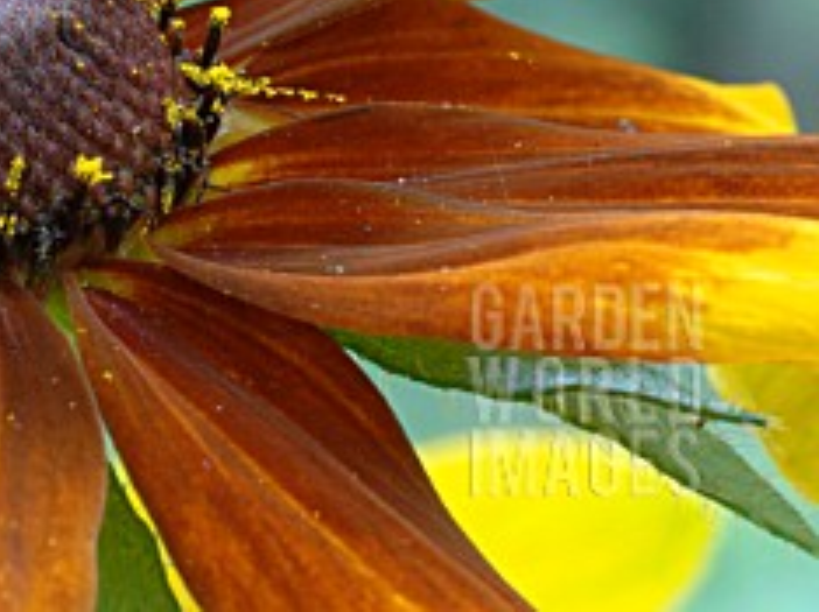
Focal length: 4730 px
For this image, determine the depth of the orange petal near x=491, y=71. In mm, please.
209 millimetres
